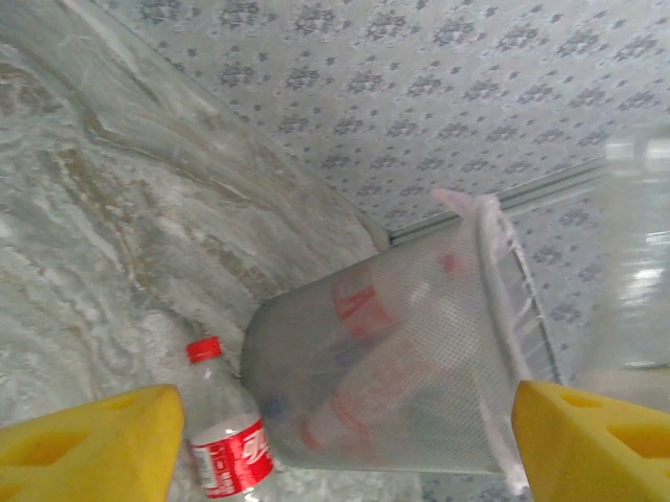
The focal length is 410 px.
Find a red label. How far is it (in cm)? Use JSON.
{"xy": [236, 462], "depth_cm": 33.6}
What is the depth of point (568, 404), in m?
0.076
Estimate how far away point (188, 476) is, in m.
0.355
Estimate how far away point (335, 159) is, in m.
0.714
